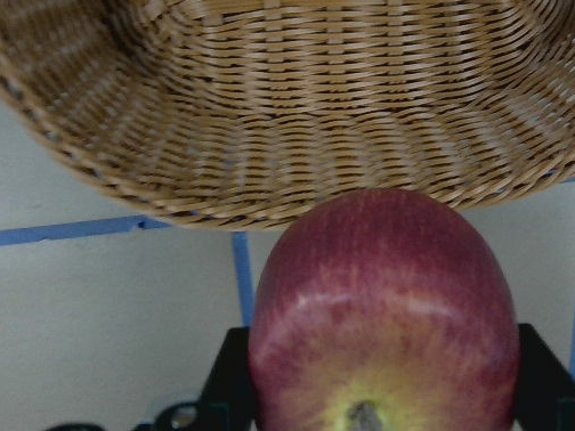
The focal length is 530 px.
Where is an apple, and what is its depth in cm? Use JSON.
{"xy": [386, 328], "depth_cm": 11.7}
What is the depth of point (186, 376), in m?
0.366
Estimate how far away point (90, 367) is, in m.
0.355
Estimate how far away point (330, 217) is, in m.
0.142
